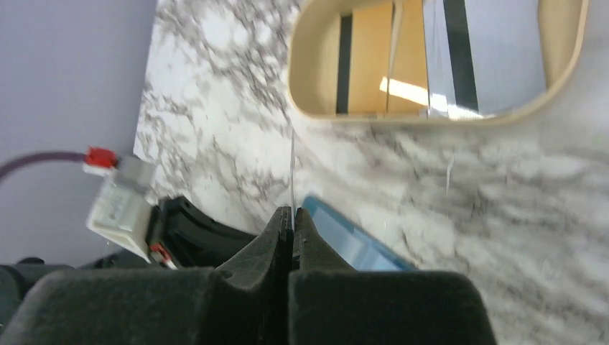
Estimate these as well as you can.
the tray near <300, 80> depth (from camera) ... 26.7 centimeters
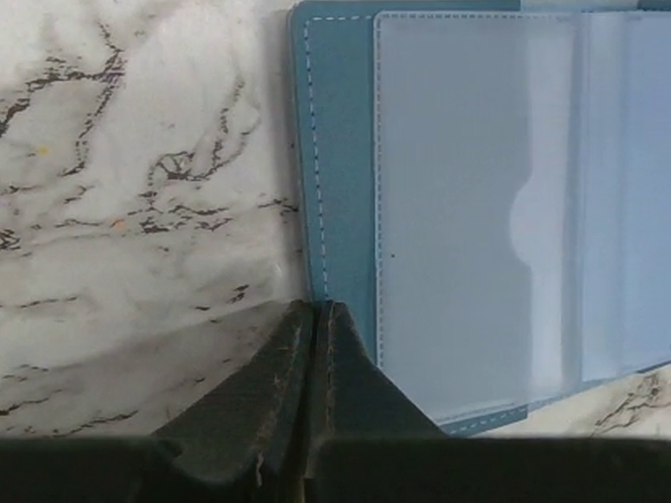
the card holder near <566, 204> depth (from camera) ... 17.4 centimeters
